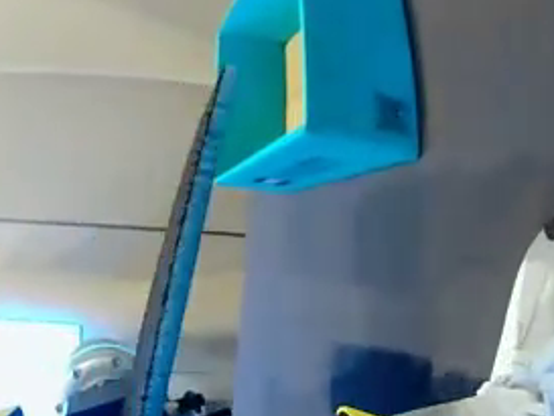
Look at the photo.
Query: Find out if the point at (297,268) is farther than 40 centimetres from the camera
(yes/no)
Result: yes
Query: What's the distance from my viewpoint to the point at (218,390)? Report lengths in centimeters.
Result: 201
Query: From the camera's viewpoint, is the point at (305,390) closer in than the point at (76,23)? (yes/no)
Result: yes
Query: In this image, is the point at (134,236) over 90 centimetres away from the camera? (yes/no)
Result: yes
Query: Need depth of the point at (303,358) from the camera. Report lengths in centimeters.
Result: 65
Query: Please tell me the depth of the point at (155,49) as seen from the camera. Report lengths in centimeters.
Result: 177
